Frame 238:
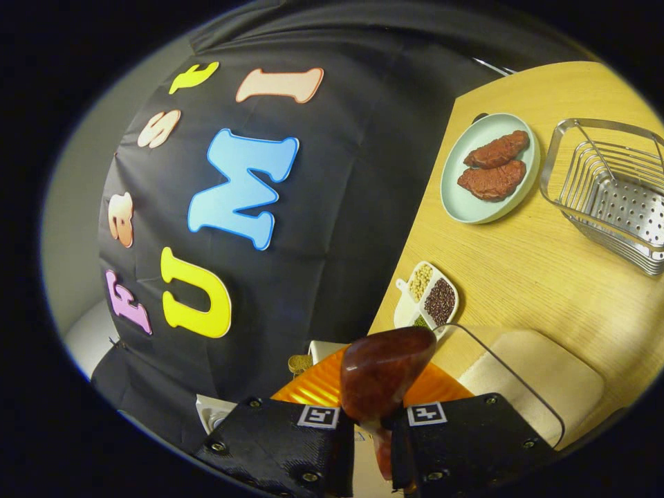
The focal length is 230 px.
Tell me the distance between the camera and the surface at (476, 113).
About 31.0 centimetres.
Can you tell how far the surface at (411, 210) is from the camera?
About 56.9 centimetres.
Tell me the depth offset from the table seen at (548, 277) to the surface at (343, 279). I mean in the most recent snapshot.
About 47.9 centimetres.
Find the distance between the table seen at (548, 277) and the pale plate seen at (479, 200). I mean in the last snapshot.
About 17.9 centimetres.
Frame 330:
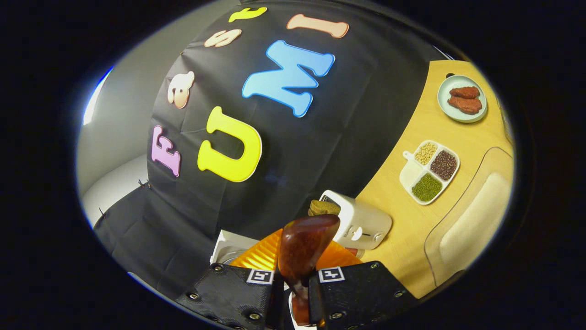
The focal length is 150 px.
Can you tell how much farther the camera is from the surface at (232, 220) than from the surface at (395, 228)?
About 41.4 centimetres.
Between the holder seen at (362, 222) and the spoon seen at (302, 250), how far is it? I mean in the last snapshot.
About 27.2 centimetres.
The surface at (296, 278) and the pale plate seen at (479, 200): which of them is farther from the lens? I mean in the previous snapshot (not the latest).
The surface at (296, 278).
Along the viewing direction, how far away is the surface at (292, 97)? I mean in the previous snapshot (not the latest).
About 50.7 centimetres.
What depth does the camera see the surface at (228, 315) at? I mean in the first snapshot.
About 63.3 centimetres.
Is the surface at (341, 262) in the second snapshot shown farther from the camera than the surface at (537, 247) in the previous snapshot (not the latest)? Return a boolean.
False
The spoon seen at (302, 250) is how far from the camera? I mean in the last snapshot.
About 6.3 centimetres.
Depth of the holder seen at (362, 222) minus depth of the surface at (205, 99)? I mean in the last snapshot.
About -24.4 centimetres.
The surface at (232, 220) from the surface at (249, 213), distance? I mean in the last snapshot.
About 12.4 centimetres.
